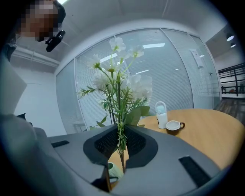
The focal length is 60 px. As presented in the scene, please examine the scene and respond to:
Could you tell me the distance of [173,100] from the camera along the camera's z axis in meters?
0.743

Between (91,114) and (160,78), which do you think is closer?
(160,78)

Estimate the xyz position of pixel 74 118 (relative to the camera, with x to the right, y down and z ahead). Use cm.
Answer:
(-114.4, 50.3, 108.4)

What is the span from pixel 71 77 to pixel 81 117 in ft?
3.176

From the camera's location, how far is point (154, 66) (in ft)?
2.557

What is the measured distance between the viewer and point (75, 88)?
3.403 feet

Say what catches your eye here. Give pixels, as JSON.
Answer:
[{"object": "flowers", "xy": [120, 82]}]

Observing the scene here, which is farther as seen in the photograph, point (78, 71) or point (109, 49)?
point (78, 71)

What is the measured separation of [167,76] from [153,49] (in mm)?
538

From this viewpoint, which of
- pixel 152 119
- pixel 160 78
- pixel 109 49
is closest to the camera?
pixel 152 119

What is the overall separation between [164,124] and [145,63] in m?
0.859

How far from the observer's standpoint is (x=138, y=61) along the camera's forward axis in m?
0.820

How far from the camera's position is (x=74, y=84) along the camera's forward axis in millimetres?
1046

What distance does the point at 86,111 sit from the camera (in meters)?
0.995

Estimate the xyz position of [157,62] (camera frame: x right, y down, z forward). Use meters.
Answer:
(0.549, -0.551, 0.768)

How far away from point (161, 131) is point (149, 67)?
84.8 centimetres

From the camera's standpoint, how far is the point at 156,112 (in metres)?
0.416

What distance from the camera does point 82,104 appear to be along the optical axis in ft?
3.298
